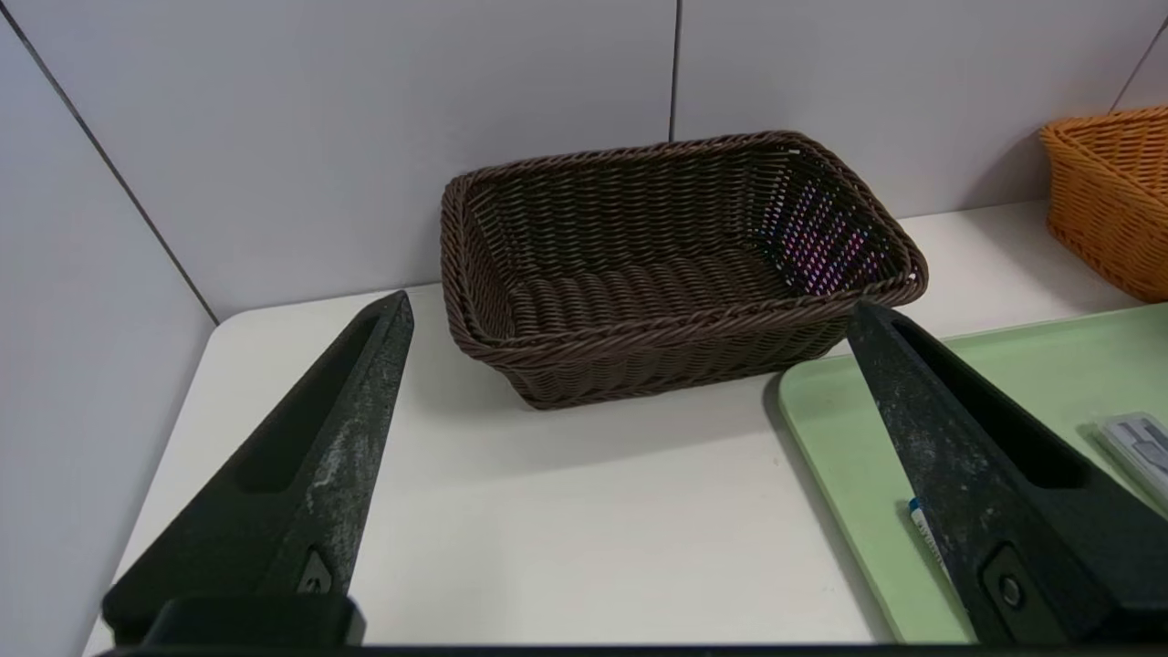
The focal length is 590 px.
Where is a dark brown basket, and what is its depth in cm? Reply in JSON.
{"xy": [662, 267], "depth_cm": 50.7}
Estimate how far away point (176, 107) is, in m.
0.39
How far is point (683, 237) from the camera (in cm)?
50.9
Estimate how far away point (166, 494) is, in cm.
38.6
